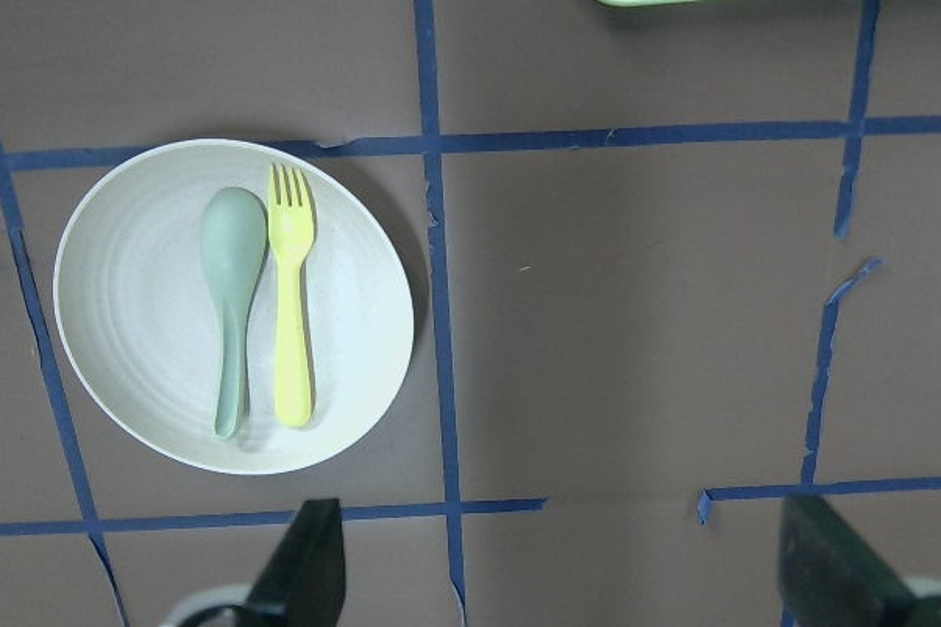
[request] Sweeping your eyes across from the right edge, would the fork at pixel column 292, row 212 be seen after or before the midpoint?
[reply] after
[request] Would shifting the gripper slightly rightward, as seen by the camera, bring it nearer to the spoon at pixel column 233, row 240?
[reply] no
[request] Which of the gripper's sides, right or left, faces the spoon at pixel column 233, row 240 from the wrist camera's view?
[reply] left
